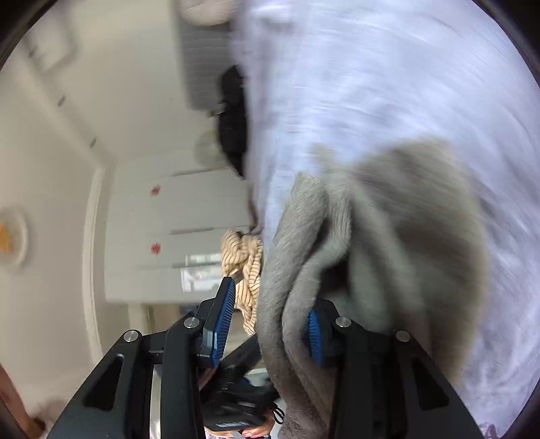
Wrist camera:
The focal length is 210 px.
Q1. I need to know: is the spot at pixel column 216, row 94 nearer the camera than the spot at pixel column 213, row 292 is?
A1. Yep.

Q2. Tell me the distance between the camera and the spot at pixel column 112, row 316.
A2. Somewhere near 1.88 metres.

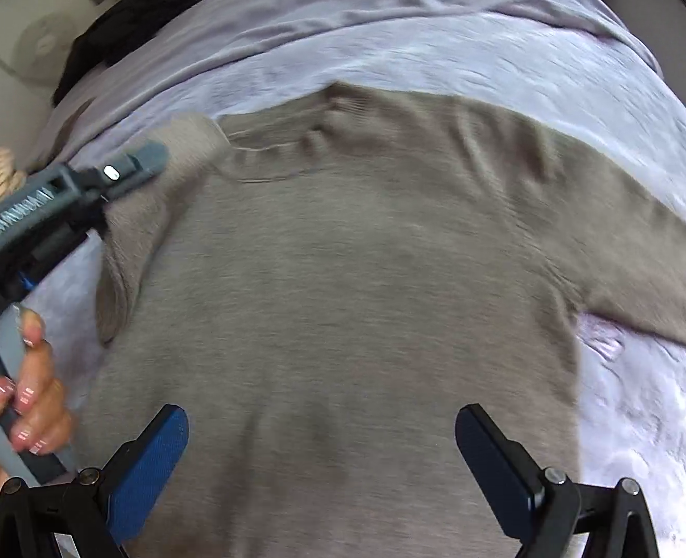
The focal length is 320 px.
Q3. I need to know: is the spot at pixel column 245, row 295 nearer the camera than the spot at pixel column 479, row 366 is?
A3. Nope.

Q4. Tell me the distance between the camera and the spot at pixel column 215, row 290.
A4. Somewhere near 0.23 metres.

